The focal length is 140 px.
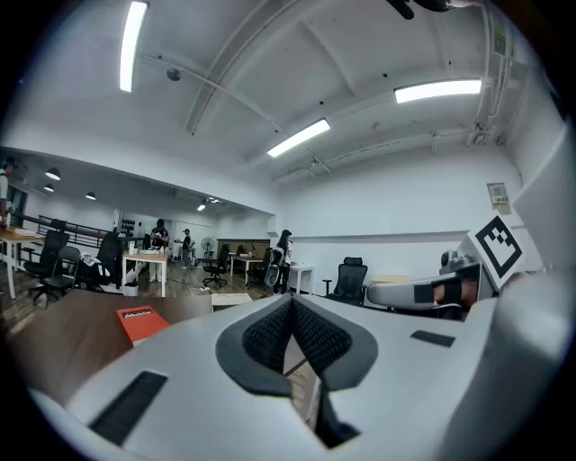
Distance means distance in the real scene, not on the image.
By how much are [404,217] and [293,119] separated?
8.624ft

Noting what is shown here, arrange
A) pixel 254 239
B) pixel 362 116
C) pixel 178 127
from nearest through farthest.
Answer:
1. pixel 362 116
2. pixel 178 127
3. pixel 254 239

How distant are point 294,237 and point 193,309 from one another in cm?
302.0

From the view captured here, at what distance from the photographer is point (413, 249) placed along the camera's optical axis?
1883 millimetres

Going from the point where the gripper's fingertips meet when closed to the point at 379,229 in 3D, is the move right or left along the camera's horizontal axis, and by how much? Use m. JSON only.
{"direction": "right", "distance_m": 1.681}

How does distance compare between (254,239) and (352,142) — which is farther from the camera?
(254,239)

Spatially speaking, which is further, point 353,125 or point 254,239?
point 254,239

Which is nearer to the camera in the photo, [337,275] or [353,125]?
[353,125]

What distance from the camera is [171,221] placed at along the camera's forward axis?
14.844ft

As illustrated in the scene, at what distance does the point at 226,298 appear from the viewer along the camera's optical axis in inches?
28.59

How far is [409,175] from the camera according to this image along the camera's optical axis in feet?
6.430

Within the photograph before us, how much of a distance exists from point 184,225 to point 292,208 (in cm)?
456.8

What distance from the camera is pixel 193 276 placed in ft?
11.490

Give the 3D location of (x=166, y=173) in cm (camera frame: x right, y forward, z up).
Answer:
(-232.5, 196.6, 107.0)

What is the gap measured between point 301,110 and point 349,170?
1624 mm

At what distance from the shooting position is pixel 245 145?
9.325ft

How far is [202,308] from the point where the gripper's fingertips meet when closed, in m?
0.829

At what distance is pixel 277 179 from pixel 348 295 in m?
3.319

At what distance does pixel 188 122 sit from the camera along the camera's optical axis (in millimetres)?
1924

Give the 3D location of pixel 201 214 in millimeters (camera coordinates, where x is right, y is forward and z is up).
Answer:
(-3812, 5297, 634)

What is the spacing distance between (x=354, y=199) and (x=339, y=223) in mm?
596

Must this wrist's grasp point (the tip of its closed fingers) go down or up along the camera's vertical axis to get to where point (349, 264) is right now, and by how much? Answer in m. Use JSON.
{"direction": "down", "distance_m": 0.575}

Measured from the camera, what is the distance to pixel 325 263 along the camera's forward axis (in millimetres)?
2970

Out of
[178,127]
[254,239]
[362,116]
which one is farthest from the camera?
[254,239]

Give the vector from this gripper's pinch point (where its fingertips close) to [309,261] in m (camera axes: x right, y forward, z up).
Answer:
(0.485, 3.134, -0.736)

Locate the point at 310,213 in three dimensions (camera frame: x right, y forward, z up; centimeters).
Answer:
(52.1, 331.2, 38.3)

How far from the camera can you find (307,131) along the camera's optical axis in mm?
1728
